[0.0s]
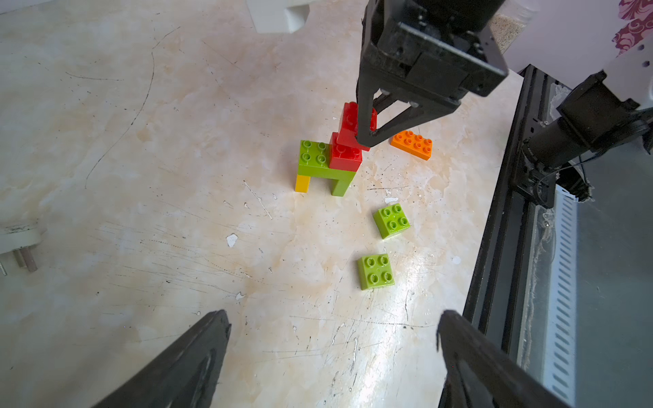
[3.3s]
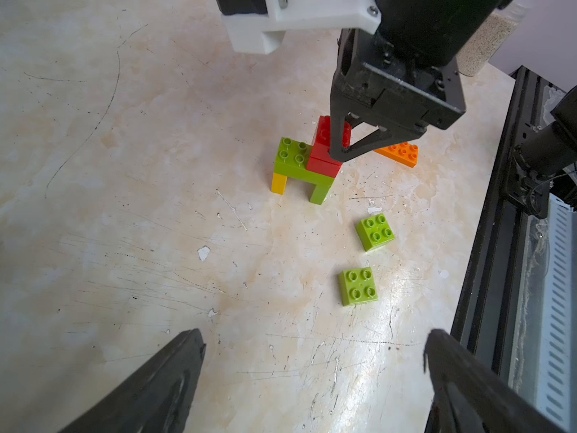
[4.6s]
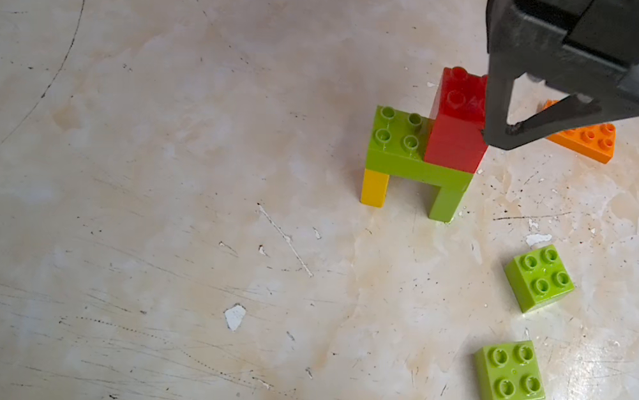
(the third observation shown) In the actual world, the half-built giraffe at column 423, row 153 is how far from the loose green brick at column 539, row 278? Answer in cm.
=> 10.5cm
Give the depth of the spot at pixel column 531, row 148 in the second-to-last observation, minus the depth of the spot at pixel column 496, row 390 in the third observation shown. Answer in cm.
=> 12.8cm
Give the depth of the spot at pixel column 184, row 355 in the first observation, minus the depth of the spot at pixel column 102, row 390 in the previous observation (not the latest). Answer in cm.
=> -12.9cm
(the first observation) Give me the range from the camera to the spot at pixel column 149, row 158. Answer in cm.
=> 26.7cm
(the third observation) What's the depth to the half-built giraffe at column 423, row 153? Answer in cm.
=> 24.2cm
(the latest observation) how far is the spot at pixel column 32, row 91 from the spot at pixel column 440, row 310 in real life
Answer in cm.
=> 29.5cm
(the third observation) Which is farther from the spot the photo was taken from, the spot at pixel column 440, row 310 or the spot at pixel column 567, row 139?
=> The spot at pixel column 567, row 139
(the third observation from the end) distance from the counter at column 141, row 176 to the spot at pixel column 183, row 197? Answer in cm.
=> 5.2cm
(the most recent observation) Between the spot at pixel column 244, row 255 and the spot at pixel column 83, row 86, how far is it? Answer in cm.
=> 16.0cm
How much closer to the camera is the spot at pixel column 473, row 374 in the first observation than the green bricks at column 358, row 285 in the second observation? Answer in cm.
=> 16.4cm
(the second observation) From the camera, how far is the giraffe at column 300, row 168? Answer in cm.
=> 24.1cm
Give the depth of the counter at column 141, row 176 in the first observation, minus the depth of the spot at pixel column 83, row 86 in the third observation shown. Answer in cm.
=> -8.3cm
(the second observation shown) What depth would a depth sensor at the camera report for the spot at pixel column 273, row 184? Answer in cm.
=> 27.6cm
